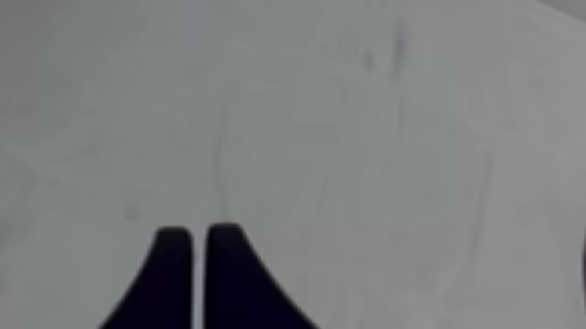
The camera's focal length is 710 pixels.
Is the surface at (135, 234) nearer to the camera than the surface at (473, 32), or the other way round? The surface at (135, 234) is in front.
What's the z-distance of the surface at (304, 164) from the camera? Its depth is about 41.5 cm.
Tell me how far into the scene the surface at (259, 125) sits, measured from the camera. Roughly 42.5 cm.
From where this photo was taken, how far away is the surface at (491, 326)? 37.8 cm, roughly.
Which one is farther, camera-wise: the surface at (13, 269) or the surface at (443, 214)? The surface at (443, 214) sits farther back.
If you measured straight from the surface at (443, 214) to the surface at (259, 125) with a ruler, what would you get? About 12.4 cm.
